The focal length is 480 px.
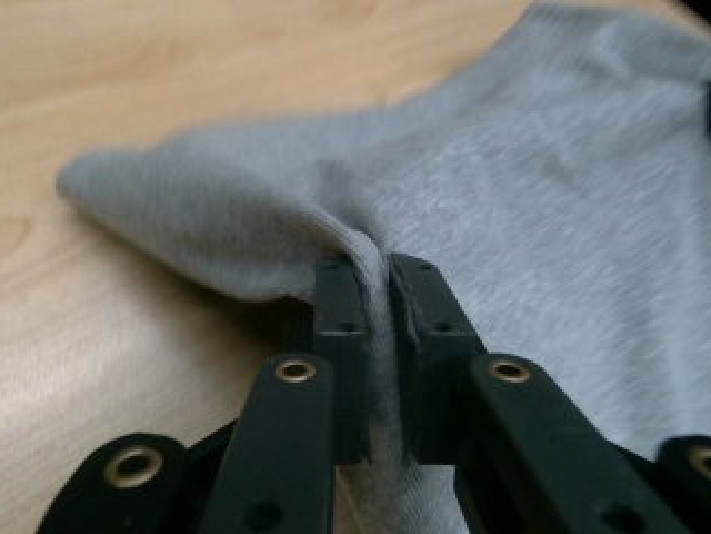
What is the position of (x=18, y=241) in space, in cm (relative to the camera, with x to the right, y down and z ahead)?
(-11.1, -0.8, 15.1)

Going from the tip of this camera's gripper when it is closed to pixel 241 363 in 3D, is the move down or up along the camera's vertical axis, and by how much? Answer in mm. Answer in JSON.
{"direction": "down", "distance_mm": 24}

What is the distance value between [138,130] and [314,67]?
0.095 metres

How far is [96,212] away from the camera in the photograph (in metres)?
0.136

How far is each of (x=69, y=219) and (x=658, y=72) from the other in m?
0.218

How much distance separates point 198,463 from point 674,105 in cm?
19.2

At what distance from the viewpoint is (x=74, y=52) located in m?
0.197

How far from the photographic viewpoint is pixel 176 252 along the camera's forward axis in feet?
0.403

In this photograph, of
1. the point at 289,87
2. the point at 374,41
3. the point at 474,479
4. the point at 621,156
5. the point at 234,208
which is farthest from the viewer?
the point at 374,41

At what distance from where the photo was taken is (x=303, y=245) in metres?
0.107

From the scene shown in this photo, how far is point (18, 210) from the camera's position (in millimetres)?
156

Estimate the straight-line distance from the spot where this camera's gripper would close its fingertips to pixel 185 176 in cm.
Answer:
5.4

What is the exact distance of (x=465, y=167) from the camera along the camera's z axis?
0.440ft

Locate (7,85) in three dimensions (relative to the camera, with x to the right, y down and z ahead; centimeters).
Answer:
(-13.5, -7.1, 17.8)

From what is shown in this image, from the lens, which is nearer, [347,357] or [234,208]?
[347,357]

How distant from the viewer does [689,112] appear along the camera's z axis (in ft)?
0.580

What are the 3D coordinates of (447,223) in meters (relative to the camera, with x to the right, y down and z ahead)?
(0.023, -0.011, 0.124)

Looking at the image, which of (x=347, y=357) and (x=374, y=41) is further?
(x=374, y=41)

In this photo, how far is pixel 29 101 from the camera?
17.8 cm

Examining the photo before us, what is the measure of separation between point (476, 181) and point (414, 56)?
0.540 feet

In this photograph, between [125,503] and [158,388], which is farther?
[158,388]

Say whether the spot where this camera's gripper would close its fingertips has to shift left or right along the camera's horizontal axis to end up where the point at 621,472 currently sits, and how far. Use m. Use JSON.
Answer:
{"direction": "right", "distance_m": 0.026}

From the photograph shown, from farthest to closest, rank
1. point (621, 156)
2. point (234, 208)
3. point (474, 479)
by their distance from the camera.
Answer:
point (621, 156)
point (234, 208)
point (474, 479)

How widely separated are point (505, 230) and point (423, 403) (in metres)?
0.074

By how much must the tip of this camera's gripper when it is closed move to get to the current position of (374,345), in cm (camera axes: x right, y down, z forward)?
(0.1, 0.8, -2.0)

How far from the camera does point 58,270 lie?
0.151 m

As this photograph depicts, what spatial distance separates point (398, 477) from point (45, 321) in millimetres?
119
